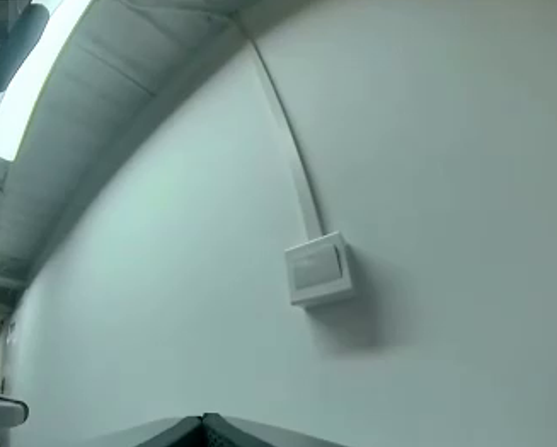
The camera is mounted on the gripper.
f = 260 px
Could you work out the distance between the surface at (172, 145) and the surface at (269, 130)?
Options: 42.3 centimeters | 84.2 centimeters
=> 42.3 centimeters
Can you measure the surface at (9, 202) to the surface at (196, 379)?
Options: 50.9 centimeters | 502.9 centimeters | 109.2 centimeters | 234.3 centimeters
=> 234.3 centimeters
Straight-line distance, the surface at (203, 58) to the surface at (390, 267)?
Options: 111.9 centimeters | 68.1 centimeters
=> 111.9 centimeters
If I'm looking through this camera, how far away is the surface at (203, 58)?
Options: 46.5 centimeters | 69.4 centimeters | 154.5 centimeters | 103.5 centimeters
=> 103.5 centimeters
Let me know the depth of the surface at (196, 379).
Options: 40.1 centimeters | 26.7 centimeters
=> 40.1 centimeters
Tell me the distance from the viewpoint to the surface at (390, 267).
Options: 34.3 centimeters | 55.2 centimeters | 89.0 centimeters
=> 34.3 centimeters
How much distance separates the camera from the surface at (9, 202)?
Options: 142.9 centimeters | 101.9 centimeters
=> 142.9 centimeters
